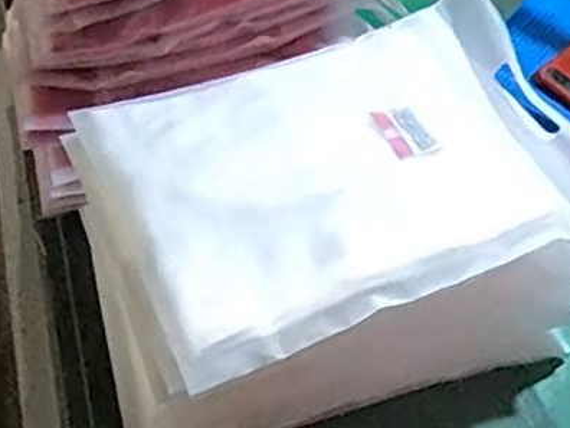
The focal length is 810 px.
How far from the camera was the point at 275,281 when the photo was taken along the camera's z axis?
521 millimetres

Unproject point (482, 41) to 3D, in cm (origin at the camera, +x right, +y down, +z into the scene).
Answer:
(15.8, -13.9, 66.1)

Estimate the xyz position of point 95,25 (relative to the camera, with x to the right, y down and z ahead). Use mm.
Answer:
(-155, -154, 649)

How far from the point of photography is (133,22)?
64.9 centimetres

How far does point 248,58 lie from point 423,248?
0.879ft

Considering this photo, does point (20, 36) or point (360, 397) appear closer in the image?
point (360, 397)

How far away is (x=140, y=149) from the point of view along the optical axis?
57.1 cm

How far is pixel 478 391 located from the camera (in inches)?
26.60

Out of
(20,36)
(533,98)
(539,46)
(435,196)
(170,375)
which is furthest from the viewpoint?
(539,46)

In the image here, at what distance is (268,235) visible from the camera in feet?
1.759

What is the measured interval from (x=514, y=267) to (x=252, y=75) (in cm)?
24.2

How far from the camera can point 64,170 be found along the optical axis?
68.9 centimetres

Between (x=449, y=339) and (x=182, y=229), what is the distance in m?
0.216

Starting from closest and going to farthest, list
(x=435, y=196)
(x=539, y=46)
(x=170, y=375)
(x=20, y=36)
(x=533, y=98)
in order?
(x=170, y=375)
(x=435, y=196)
(x=533, y=98)
(x=20, y=36)
(x=539, y=46)

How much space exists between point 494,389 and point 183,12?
0.402 metres

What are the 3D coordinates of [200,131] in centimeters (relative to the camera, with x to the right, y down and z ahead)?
(-6.2, -6.0, 58.5)

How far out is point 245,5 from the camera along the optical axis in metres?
0.668

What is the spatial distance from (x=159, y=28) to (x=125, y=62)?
0.045m

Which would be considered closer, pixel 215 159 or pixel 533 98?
pixel 215 159

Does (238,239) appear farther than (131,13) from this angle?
No

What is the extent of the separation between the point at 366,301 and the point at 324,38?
11.63 inches

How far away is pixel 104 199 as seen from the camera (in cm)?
57.2

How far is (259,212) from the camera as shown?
54.5cm
